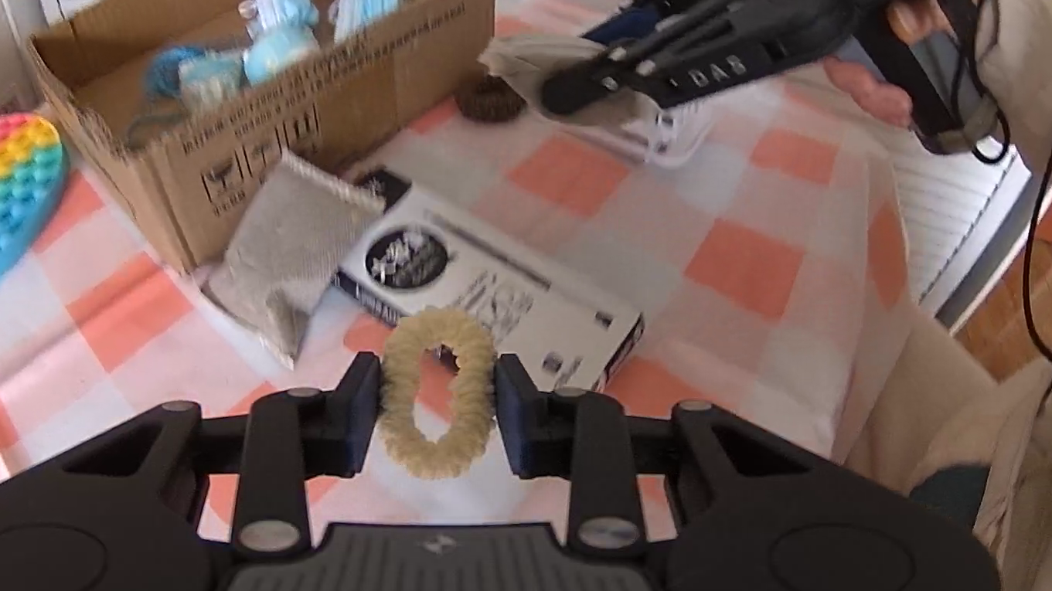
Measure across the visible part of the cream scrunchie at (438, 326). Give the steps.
Actual span: about 4.5 cm
Edges: (434, 478), (440, 309)
Apparent span = sqrt((440 - 434)^2 + (478 - 309)^2) = 169 px
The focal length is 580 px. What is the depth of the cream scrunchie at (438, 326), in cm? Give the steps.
Depth = focal length * actual span / apparent span = 580 * 4.5 / 169 = 15.4 cm
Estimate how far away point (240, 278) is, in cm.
24.5
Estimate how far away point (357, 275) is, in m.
0.249
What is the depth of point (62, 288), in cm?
26.5
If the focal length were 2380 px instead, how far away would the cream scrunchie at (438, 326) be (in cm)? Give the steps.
Depth = focal length * actual span / apparent span = 2380 * 4.5 / 169 = 63.4 cm
